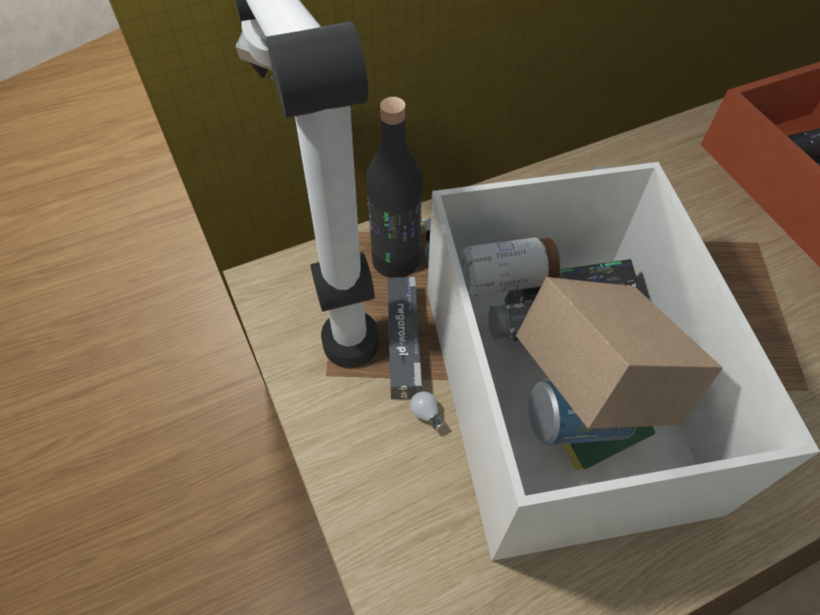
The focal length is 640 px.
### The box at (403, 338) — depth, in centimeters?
89.7 cm

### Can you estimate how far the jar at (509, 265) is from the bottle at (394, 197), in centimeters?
18.1 cm

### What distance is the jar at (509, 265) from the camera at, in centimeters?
79.3 cm

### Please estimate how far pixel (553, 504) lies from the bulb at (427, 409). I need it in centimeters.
27.4 cm

